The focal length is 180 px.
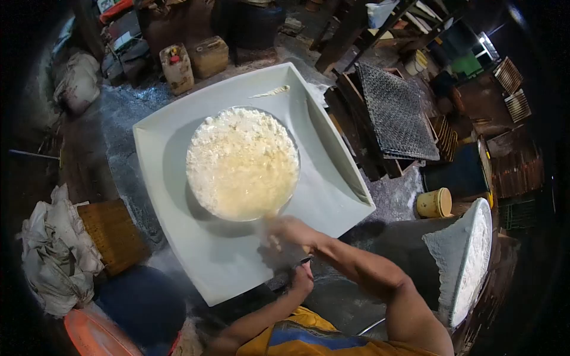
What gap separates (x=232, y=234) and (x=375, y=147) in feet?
2.43

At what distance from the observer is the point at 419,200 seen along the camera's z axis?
1.88 metres

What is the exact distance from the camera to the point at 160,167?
1.371 feet

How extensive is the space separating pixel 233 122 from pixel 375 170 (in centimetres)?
74.3

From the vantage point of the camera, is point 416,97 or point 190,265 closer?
point 190,265

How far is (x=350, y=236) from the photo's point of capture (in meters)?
1.49

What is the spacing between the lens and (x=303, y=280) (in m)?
0.41

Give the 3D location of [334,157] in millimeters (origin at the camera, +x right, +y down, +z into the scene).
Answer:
(145, -75, 552)

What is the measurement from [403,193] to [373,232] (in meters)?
0.69

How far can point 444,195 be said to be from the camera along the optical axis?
5.029 ft

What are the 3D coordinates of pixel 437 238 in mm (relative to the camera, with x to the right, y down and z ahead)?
(932, 354, 808)

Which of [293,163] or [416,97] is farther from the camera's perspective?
[416,97]

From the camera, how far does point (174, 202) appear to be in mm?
426

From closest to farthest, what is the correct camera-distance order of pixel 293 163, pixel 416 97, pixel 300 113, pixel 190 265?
pixel 190 265, pixel 293 163, pixel 300 113, pixel 416 97

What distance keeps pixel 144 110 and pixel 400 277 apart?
2011mm

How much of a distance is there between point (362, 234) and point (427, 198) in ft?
3.44

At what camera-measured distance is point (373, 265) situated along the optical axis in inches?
12.59

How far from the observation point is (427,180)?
1.91 metres

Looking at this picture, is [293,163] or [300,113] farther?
[300,113]

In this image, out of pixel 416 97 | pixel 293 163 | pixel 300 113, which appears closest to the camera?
pixel 293 163

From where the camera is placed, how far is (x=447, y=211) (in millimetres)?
1588

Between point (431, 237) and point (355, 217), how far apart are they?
837 millimetres

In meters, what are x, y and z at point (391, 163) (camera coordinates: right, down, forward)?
(0.486, -0.085, 0.755)
